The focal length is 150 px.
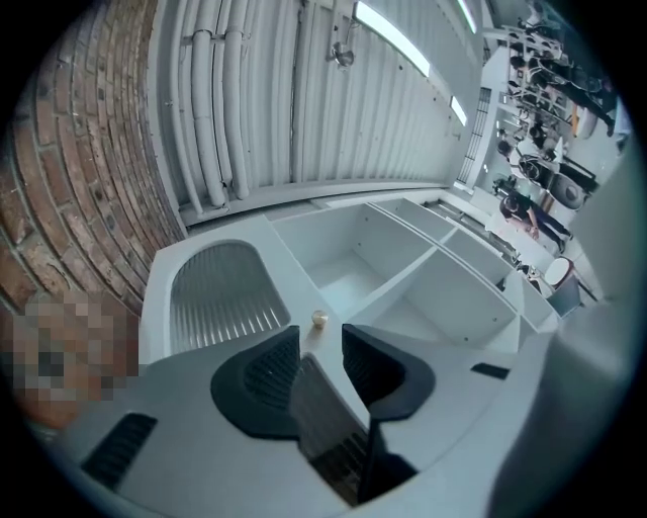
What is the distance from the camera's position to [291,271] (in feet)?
0.827

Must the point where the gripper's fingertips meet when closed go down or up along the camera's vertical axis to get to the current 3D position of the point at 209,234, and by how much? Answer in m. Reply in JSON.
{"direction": "up", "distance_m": 0.098}

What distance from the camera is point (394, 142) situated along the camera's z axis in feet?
5.673

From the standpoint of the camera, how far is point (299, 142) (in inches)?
45.06

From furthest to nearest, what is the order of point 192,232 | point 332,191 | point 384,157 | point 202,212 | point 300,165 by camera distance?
1. point 384,157
2. point 332,191
3. point 300,165
4. point 192,232
5. point 202,212

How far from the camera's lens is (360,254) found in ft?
2.273

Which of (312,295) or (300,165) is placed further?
(300,165)

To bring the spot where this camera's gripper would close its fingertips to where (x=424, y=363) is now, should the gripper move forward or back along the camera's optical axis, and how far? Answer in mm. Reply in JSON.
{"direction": "back", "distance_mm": 62}

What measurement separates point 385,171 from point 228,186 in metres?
2.059

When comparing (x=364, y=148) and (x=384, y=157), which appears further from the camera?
(x=384, y=157)

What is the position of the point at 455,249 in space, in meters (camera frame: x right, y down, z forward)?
(0.589, -0.027, 0.547)

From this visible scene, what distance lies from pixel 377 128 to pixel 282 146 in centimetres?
122.1

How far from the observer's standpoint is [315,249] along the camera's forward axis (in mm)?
566

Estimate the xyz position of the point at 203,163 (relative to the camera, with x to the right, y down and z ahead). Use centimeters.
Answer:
(-61.0, -47.4, 59.1)

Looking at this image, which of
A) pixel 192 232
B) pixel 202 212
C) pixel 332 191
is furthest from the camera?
pixel 332 191

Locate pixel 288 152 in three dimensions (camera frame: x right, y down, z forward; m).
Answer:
(-0.298, -0.915, 1.177)

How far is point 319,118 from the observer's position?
1097mm

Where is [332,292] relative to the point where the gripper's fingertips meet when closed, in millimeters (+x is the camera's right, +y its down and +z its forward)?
(27, 82, 428)

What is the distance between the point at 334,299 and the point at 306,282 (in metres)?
0.307

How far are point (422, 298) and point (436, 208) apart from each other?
3303 mm

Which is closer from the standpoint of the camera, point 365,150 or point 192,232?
point 192,232

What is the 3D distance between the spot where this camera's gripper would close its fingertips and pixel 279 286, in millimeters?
140

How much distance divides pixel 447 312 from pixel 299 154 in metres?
1.509

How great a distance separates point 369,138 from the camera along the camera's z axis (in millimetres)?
1499

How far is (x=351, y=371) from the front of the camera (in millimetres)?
83

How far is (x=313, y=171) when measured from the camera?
1.427 metres

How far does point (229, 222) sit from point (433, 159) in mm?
3911
